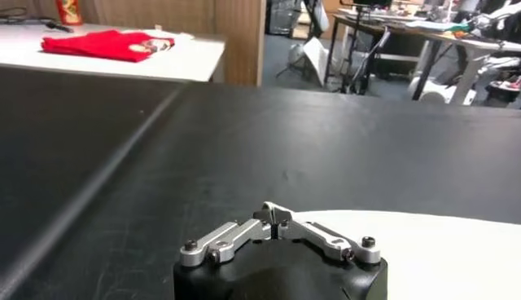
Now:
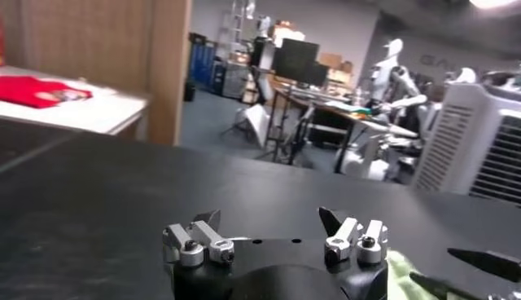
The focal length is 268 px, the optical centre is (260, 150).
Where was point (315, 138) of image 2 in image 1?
[379, 70]
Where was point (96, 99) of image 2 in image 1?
[180, 46]
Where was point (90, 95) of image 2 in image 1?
[173, 43]
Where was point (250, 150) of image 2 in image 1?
[311, 89]
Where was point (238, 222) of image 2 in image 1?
[418, 174]
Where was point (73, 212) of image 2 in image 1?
[239, 173]
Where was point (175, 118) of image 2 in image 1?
[257, 59]
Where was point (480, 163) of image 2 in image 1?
out of view
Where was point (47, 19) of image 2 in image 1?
out of view
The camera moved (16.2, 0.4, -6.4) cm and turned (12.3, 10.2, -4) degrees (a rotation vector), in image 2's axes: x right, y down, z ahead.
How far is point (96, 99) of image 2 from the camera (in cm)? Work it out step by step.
Same point in image 1: (180, 46)
Lens distortion: small
Without the rotation = (180, 46) rotated by (-12.3, -10.2, 4) degrees = (137, 96)
Parallax in x = 137 - 96 = 41 px
Pixels from centre = 137 - 260 = -123 px
Depth = (focal length * move right - pixels from centre * move ahead) / parallax = (268 * 16.2 - (-123) * (-6.4)) / 41 = (4341.6 - 787.2) / 41 = 3554.4 / 41 = 86.7 cm
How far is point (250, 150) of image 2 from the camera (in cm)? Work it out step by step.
Same point in image 1: (311, 89)
Lens distortion: small
Without the rotation = (311, 89) rotated by (-12.3, -10.2, 4) degrees = (264, 150)
Parallax in x = 264 - 250 = 14 px
Pixels from centre = 264 - 260 = 4 px
Depth = (focal length * move right - pixels from centre * move ahead) / parallax = (268 * 16.2 - 4 * (-6.4)) / 14 = (4341.6 - (-25.6)) / 14 = 4367.2 / 14 = 311.9 cm
